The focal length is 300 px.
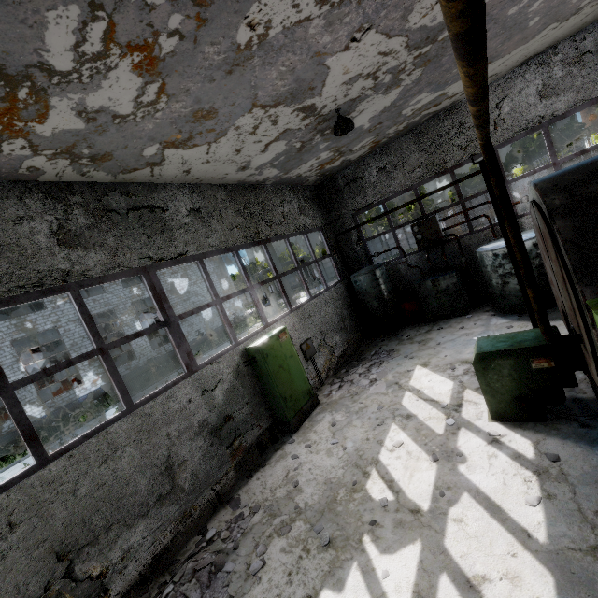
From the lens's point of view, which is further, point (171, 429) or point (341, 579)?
point (171, 429)

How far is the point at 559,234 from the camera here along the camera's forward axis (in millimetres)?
3432

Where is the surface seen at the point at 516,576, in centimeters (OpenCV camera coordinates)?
(230, 293, 316)

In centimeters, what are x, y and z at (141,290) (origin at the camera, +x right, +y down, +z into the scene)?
(-1578, -89, 2997)

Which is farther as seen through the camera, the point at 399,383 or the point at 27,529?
the point at 399,383

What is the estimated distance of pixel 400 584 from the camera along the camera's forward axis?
351 centimetres

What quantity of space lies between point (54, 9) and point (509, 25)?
8244 millimetres

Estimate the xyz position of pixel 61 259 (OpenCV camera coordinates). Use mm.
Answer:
(-4036, -674, 5074)

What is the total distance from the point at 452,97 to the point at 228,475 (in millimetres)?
12158

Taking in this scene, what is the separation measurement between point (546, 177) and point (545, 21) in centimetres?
574

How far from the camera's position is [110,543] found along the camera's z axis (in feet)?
15.2

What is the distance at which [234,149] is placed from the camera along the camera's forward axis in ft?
22.4

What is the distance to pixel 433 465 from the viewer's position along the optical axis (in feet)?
16.3

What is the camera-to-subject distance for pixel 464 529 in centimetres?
381

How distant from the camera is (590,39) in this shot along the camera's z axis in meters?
8.03

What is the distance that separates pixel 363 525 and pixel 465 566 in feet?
4.64

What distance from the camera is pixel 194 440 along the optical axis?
6070mm

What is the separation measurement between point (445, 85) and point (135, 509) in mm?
11864

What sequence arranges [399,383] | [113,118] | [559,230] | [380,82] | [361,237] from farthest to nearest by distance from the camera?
[361,237], [399,383], [380,82], [113,118], [559,230]

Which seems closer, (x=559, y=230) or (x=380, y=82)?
(x=559, y=230)

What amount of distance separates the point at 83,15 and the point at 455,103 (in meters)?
10.7

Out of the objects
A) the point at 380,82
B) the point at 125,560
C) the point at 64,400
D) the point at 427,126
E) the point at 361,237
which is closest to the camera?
the point at 125,560

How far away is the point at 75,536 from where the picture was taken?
4340mm
